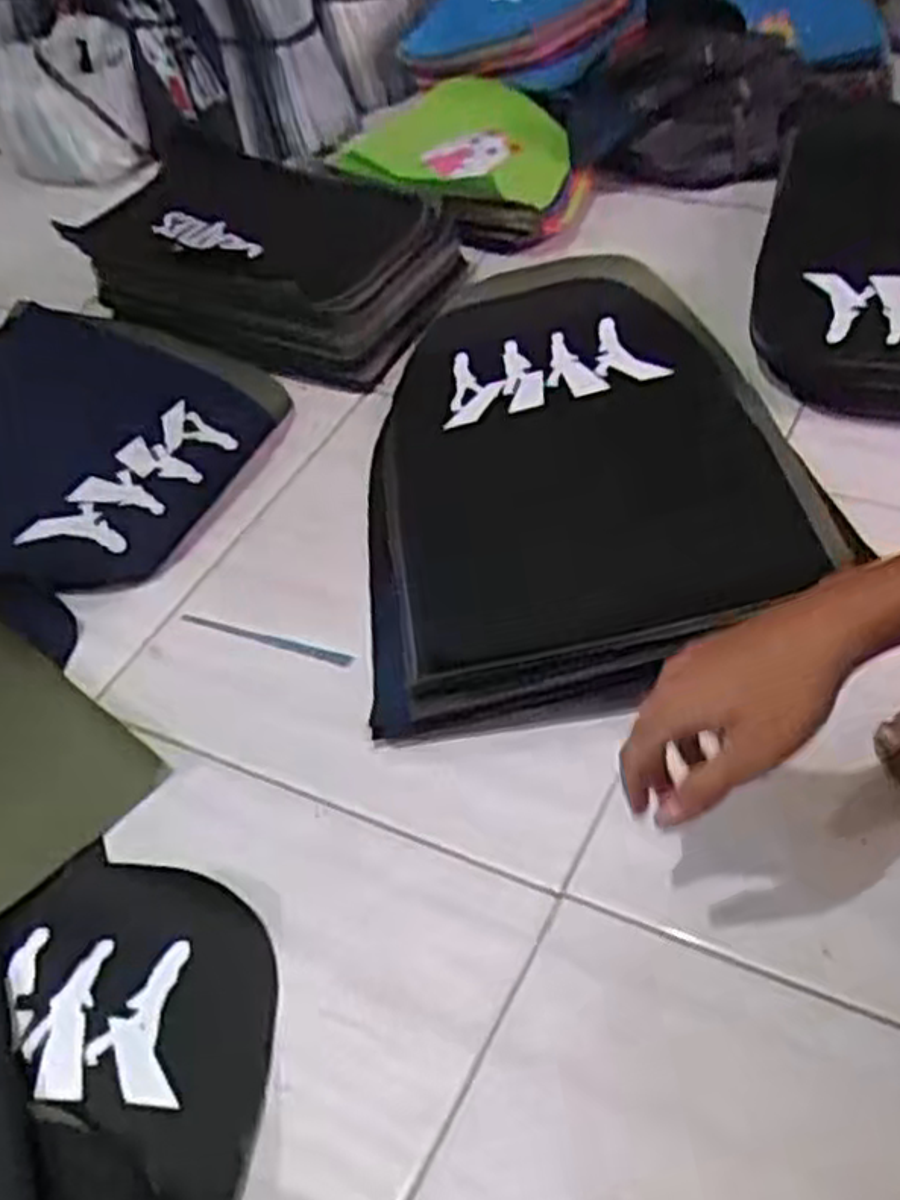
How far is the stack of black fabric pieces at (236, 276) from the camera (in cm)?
101.5
